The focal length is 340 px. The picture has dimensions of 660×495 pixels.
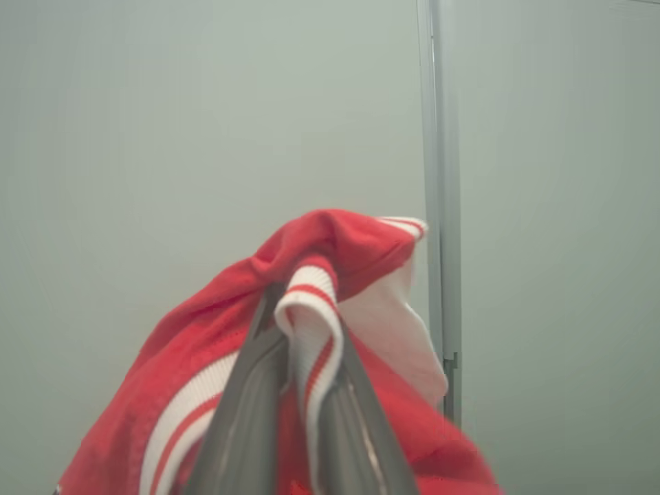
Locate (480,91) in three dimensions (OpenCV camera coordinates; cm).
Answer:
(28.7, -30.1, 66.9)

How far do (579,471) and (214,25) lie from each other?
1126 millimetres

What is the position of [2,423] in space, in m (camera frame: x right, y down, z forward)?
(-0.507, 0.275, 0.473)

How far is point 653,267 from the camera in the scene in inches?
30.03

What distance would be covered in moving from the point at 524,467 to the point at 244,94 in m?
0.911

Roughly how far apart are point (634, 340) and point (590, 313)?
5.09 inches

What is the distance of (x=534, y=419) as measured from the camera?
0.732 meters

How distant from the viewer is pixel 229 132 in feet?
1.787

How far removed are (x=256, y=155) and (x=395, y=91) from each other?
0.276 meters

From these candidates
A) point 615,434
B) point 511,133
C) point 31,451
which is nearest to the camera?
point 31,451

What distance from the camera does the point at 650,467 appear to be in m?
0.793

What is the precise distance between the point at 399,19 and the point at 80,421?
0.862 m

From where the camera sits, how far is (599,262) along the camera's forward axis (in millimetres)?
739

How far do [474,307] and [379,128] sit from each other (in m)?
0.391

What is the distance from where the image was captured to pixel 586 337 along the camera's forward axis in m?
0.742

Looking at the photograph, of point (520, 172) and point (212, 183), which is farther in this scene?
point (520, 172)

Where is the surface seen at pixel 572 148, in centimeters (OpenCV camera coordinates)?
(48.7, -20.0, 71.6)

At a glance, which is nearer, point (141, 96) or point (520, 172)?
point (141, 96)

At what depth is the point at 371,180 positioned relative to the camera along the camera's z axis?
2.024 feet

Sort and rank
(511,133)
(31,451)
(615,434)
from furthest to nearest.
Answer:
(615,434)
(511,133)
(31,451)

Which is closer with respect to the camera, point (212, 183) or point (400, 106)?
point (212, 183)

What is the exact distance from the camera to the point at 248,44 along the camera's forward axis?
1.778 feet

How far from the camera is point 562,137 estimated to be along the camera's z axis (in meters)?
0.710
